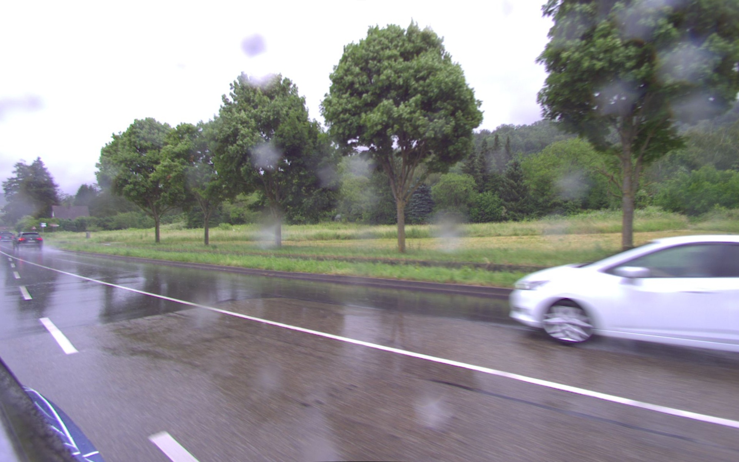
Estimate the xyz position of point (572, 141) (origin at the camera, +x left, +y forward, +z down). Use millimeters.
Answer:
(-33712, 61895, -13881)

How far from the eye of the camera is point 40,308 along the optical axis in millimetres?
8024

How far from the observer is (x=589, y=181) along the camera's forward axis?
211 feet

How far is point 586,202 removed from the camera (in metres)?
65.9

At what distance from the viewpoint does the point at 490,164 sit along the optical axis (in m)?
73.3

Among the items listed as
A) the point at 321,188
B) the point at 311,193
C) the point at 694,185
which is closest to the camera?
the point at 321,188

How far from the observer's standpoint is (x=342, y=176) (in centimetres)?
2423

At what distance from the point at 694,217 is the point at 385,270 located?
54123mm

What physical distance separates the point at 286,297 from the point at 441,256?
37.7 ft

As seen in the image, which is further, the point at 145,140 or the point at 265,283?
the point at 145,140

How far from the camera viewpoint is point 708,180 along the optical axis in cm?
4964

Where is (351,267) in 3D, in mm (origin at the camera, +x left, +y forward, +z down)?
(452, 13780, 1316)

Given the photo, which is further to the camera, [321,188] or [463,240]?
[463,240]

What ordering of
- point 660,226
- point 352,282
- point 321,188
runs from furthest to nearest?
point 660,226
point 321,188
point 352,282

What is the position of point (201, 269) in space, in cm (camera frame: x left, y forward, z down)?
(744, 1761, 179)

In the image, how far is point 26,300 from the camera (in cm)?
910

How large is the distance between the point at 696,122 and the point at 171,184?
36494mm

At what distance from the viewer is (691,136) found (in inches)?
516

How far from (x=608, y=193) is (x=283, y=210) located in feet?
183

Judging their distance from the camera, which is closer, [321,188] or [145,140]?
[321,188]

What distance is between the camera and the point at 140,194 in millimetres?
34573

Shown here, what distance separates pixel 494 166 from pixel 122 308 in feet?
191

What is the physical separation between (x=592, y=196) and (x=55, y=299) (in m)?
70.0
